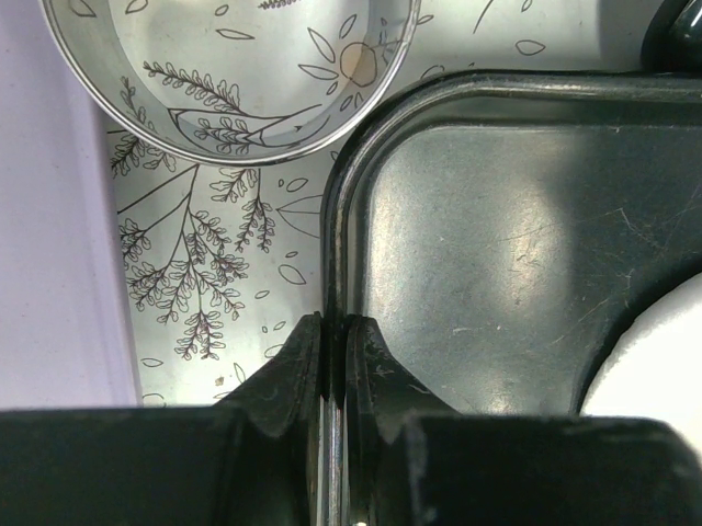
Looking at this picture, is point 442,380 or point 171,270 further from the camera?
point 442,380

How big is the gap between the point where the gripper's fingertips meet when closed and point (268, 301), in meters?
0.024

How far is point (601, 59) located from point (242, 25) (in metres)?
0.105

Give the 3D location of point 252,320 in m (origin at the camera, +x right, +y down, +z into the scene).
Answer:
(-0.032, 0.019, 0.152)

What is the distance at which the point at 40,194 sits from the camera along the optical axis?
0.124m

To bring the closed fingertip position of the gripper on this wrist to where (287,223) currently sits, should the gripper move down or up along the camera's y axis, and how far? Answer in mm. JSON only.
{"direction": "up", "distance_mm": 32}

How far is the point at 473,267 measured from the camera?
15.6 cm

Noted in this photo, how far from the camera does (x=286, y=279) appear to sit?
149 millimetres

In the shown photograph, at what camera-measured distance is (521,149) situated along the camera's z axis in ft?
0.470

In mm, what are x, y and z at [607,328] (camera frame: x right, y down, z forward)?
(94, 24, 173)

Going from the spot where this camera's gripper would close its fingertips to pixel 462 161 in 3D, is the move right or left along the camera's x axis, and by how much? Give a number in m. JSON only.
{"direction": "right", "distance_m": 0.037}

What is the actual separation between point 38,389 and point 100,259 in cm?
4.8

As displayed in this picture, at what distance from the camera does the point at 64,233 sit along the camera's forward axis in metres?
0.129

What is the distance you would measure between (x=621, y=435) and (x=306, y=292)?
124 mm

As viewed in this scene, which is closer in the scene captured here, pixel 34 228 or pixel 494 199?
pixel 34 228

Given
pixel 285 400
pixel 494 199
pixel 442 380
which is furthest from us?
pixel 442 380

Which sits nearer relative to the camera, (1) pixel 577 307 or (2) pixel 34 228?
(2) pixel 34 228

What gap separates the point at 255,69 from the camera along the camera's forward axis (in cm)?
12.6

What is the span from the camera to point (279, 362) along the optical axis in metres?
0.100

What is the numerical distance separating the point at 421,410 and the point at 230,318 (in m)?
0.089

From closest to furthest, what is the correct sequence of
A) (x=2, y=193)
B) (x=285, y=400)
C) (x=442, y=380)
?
1. (x=285, y=400)
2. (x=2, y=193)
3. (x=442, y=380)

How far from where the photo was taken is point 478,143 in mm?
141

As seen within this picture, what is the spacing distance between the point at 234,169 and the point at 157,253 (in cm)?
3.4

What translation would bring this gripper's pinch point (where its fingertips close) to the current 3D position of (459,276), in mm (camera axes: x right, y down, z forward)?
(39, -16, 8)

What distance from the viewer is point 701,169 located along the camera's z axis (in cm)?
15.5

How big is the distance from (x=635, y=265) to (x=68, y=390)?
0.635 feet

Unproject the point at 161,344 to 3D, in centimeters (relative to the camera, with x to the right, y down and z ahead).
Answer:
(-6.0, 2.6, 14.9)
